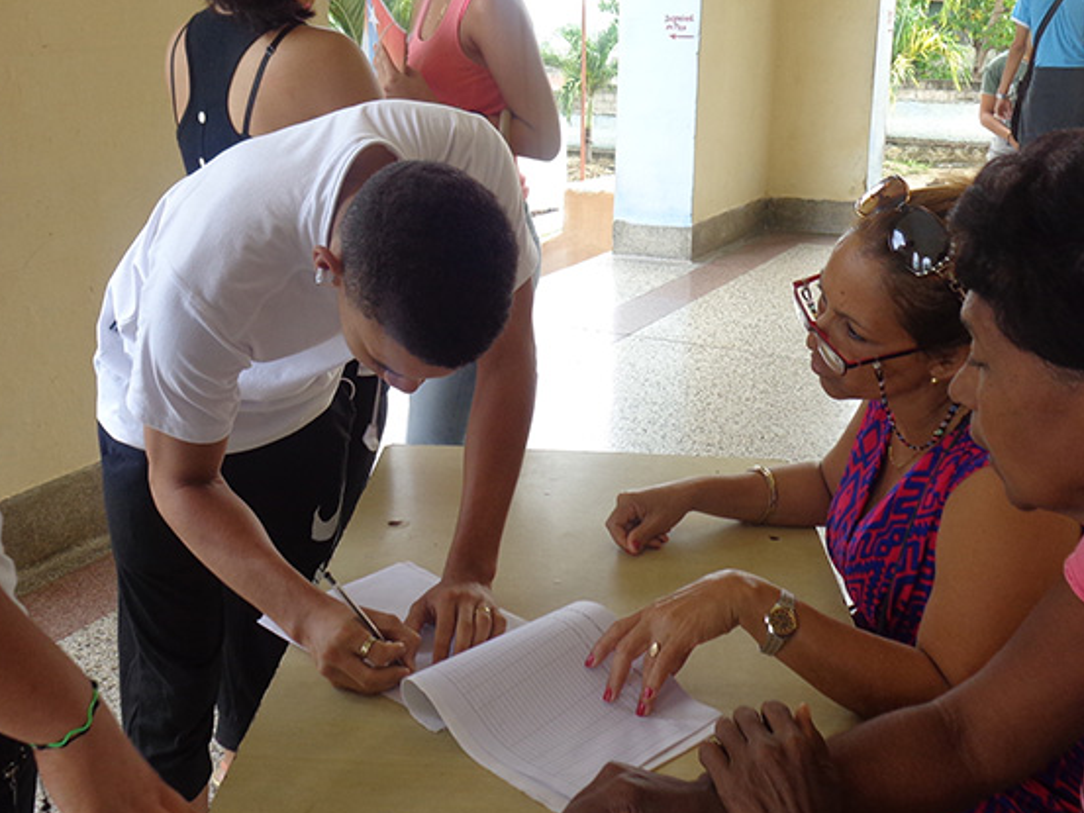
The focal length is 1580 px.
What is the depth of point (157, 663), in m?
1.709
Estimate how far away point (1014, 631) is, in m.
1.317
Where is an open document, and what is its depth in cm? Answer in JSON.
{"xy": [538, 698], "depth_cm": 132.3}
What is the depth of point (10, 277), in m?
2.612
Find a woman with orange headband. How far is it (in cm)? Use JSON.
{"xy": [216, 112], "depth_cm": 199.2}
